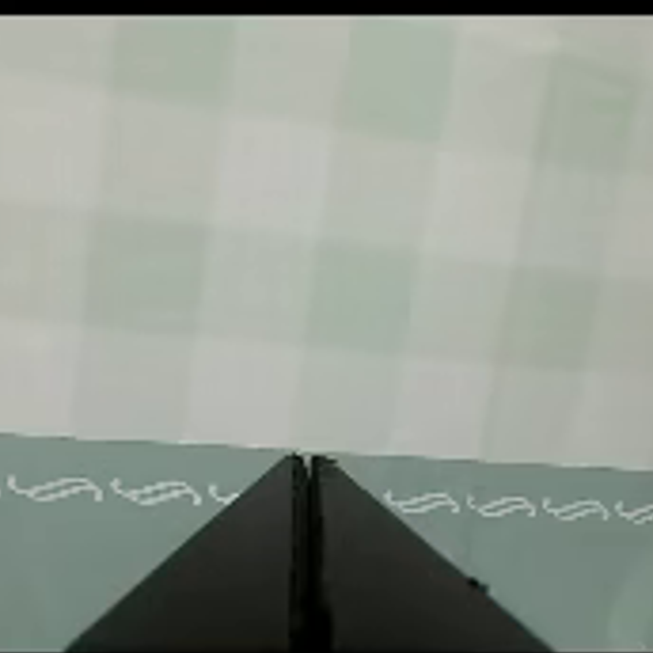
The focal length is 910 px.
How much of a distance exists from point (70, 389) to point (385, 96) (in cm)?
15.1

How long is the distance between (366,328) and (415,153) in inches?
2.61

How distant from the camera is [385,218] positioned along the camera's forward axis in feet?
1.10

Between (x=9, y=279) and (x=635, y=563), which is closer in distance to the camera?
(x=9, y=279)

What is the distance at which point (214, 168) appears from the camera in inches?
12.38

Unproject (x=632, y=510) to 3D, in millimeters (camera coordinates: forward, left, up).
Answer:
(391, -131, -79)

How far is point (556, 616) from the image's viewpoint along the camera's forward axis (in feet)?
1.28

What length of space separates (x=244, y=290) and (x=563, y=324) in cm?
13.0

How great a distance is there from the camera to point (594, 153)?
13.93 inches

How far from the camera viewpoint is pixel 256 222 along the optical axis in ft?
1.06

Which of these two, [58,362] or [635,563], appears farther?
[635,563]

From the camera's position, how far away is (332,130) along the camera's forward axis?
1.062 feet

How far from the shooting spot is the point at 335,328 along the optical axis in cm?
33.7

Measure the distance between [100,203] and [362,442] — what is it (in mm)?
131

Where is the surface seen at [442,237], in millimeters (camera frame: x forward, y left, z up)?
(342, -43, 33)

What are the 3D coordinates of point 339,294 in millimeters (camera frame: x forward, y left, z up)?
(335, -5, 12)

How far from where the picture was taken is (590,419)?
37.5 cm

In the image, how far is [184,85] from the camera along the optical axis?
30.7 cm

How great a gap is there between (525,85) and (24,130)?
17.9 centimetres

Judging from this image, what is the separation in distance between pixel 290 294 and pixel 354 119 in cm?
6.6
